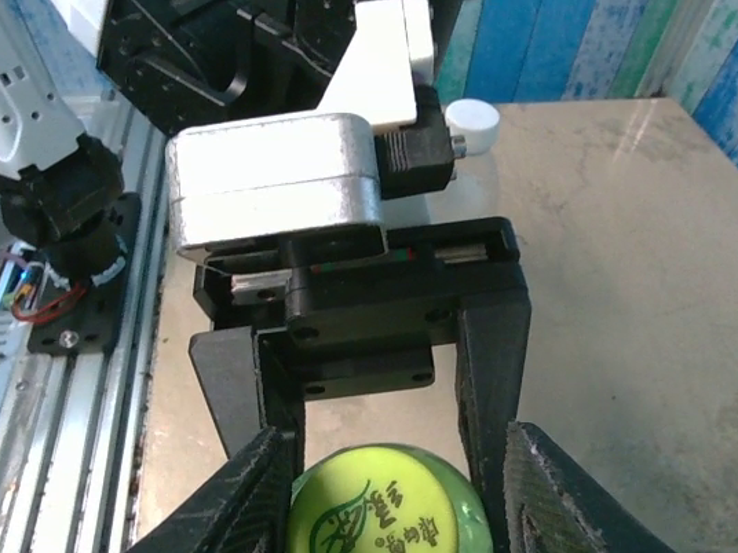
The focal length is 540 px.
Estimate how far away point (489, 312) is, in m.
0.152
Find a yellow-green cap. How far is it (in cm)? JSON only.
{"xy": [372, 520], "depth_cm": 8.8}
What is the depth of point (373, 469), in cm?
9.2
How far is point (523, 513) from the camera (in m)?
0.082
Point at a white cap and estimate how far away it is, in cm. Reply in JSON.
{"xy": [470, 117], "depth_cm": 38.2}
